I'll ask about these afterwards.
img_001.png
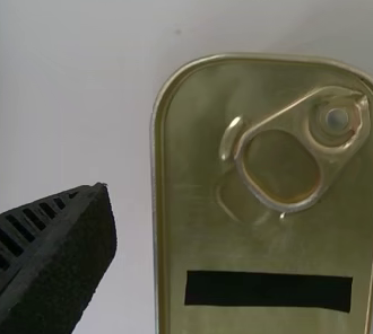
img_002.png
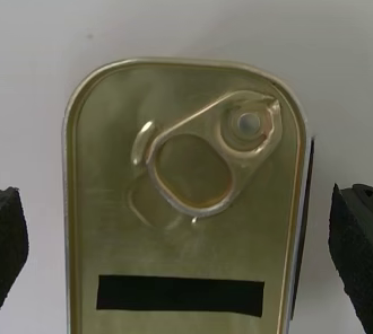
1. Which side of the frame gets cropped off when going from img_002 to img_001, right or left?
right
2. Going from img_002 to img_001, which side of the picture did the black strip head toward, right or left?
right
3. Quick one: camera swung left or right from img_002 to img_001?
left
